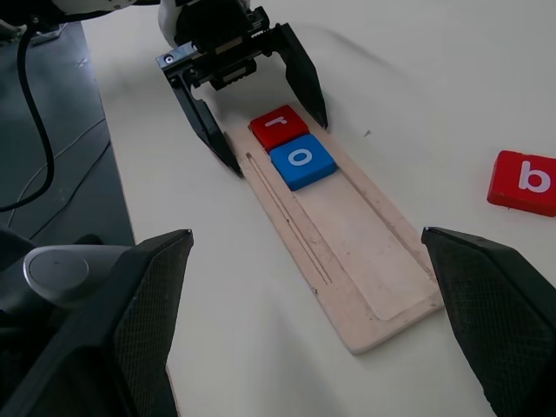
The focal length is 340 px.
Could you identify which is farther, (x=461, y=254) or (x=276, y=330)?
(x=276, y=330)

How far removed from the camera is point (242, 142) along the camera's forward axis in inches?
10.69

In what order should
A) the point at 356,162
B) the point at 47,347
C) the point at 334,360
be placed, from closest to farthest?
the point at 47,347 → the point at 334,360 → the point at 356,162

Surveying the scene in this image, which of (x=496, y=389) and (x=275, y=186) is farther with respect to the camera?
(x=275, y=186)

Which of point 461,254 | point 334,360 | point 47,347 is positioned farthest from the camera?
point 334,360

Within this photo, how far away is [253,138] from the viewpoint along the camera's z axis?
271mm

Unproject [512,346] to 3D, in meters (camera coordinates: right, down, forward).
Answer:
(0.046, 0.026, 0.065)

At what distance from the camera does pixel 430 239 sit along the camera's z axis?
10.2 centimetres

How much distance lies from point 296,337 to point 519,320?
140 millimetres

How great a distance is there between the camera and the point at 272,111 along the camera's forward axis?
271mm

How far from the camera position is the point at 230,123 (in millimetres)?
287

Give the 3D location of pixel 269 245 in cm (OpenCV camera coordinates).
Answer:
(-0.3, 2.4, 22.4)

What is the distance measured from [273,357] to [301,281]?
0.152 ft

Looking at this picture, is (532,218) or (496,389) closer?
(496,389)

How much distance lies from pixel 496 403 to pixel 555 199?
0.167 metres

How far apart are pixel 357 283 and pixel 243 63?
187mm

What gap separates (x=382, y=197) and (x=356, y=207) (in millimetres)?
18

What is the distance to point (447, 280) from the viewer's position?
0.091 m

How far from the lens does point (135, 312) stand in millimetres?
63

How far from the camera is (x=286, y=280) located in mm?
209

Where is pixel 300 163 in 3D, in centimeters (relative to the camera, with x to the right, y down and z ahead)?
(1.8, -3.1, 23.6)

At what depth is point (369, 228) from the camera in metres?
0.209

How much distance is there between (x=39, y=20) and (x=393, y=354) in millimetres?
359
